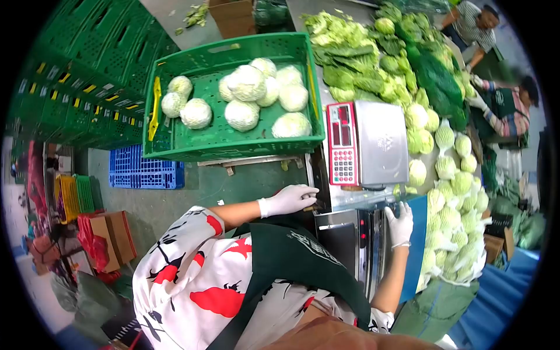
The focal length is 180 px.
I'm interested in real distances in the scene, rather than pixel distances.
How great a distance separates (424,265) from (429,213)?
26.6 cm

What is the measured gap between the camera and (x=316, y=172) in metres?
1.323

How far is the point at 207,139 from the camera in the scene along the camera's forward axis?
70.2cm

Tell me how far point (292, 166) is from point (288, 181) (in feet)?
0.418

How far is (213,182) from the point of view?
4.636 feet

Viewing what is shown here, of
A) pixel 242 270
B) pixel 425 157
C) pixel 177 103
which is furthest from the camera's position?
pixel 425 157

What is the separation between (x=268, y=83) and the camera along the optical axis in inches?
23.03

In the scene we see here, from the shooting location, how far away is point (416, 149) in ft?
1.922

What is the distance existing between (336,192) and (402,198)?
34.2cm

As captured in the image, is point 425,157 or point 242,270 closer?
point 242,270

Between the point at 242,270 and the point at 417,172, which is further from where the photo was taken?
the point at 417,172

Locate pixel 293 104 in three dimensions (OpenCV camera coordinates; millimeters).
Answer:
(59, -247, 601)

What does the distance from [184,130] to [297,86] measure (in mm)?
505

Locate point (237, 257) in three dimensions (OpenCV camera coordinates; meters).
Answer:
(-0.055, 0.117, 0.229)

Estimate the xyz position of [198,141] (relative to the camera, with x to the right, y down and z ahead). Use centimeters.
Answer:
(-33.1, -13.7, 70.6)

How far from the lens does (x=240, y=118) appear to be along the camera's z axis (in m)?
0.578

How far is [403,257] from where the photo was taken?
349 millimetres

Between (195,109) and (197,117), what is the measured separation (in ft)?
0.108

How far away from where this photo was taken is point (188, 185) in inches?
57.30

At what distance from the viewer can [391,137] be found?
0.547 meters

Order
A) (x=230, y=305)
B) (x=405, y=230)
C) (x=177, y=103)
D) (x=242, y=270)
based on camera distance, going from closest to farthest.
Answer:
1. (x=230, y=305)
2. (x=242, y=270)
3. (x=405, y=230)
4. (x=177, y=103)

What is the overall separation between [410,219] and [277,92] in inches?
24.27

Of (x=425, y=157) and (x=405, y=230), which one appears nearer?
(x=405, y=230)
